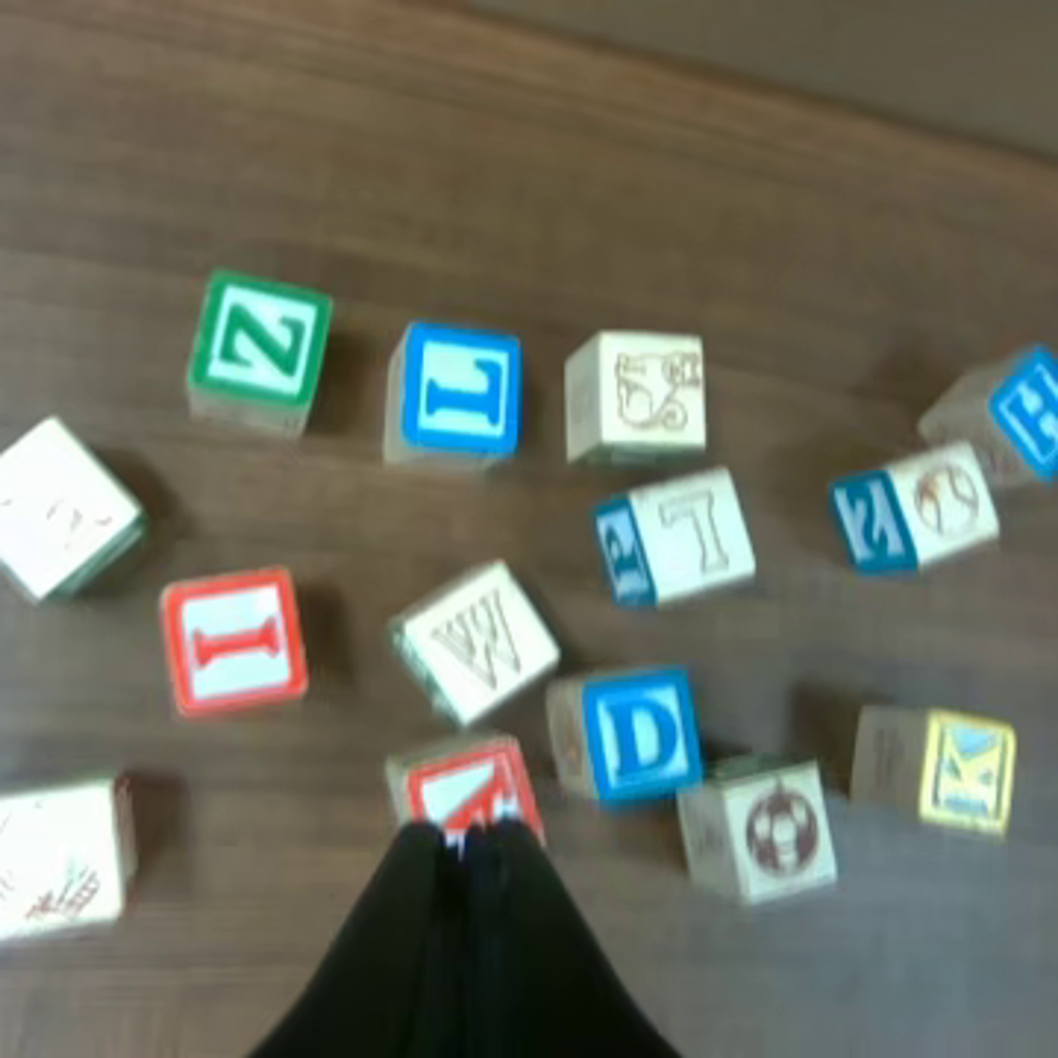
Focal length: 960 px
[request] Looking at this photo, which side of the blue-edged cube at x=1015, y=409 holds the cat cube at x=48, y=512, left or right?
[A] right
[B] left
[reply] B
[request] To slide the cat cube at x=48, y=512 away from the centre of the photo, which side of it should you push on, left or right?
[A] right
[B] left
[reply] A
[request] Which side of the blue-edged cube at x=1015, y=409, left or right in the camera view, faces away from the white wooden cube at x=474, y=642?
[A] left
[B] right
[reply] B
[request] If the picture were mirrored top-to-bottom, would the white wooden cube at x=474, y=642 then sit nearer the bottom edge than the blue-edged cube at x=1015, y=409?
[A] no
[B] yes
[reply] A
